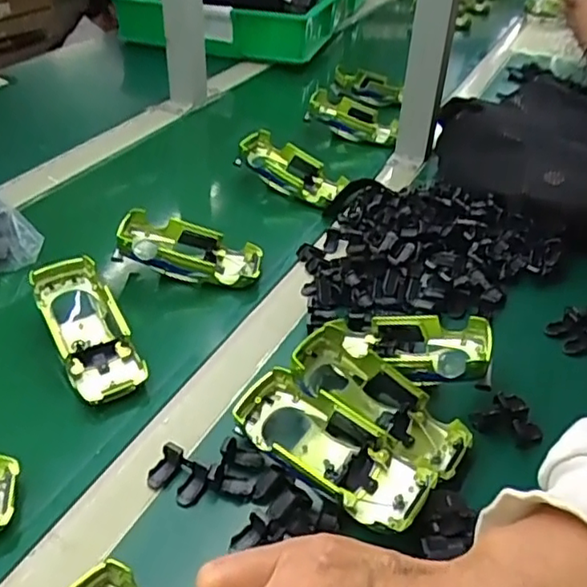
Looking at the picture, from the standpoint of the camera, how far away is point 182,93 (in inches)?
35.68

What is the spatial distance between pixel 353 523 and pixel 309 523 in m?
0.026

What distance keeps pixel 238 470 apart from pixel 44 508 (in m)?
0.126

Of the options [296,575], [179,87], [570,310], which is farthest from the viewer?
[179,87]

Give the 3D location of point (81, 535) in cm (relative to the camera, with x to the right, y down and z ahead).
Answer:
(-12.7, 14.4, 36.8)

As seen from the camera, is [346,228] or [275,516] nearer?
[275,516]

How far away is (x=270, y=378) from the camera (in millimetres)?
428

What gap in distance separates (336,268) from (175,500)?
0.252 m

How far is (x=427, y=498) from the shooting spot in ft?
1.225

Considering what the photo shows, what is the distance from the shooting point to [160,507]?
389mm

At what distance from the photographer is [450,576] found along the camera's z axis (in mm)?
204

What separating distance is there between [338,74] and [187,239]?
19.32 inches

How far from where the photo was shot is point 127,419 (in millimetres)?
452

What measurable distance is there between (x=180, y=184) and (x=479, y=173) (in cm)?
63.3

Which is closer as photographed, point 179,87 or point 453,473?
point 453,473

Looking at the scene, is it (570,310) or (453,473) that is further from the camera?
(570,310)

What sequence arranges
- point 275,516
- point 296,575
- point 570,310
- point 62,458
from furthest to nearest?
point 570,310, point 62,458, point 275,516, point 296,575

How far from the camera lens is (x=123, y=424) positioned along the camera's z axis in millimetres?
446

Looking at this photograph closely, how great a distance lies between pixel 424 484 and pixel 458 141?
53.1cm

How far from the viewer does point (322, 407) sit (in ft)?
1.381

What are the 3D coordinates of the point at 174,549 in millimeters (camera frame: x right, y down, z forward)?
(-71, 153, 370)

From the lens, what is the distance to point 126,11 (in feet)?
3.721

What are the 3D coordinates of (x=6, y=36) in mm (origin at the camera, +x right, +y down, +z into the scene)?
(-947, -849, 2041)
